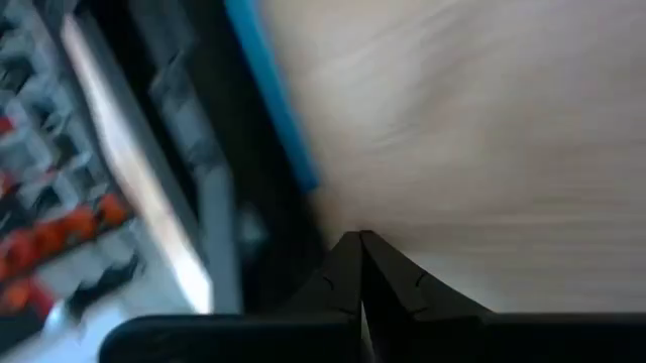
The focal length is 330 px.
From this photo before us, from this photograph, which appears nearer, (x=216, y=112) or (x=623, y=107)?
(x=623, y=107)

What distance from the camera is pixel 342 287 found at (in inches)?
2.66

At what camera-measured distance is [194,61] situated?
0.335ft

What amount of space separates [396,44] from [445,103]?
0.019 meters

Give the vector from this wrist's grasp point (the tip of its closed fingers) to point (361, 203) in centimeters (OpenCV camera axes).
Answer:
(0.2, -1.3, 0.2)

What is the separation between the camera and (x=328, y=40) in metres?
0.089

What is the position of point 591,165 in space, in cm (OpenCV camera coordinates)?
(5.5, -0.4, 6.7)

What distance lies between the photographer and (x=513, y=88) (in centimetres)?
6.9

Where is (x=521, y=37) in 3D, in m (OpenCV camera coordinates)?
(0.038, -0.029, 0.064)

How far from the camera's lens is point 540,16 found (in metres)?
0.060

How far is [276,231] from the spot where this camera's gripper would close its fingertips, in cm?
2.9

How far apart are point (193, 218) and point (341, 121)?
0.278 ft

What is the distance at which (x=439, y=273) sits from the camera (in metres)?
0.105

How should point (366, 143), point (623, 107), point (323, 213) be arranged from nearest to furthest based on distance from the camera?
1. point (623, 107)
2. point (366, 143)
3. point (323, 213)

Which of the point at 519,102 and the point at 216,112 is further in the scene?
the point at 216,112

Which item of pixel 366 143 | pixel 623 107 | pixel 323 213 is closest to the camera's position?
pixel 623 107

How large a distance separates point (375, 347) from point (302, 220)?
0.053 metres

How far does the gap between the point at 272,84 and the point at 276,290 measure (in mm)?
73

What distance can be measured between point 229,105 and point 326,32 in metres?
0.040

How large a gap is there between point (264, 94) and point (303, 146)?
2.3 centimetres

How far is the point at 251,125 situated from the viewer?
0.367ft

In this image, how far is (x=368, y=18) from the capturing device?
0.261 feet

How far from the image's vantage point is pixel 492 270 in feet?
0.305

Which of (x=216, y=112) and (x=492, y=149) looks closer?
(x=492, y=149)

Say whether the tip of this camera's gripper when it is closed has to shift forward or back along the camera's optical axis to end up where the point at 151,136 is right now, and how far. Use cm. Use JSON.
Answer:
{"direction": "forward", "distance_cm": 2.8}

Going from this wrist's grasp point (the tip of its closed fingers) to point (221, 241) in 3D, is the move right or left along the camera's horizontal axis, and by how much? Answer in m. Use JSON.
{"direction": "left", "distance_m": 0.046}

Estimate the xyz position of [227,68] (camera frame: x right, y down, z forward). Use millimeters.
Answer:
(-32, -38, 107)
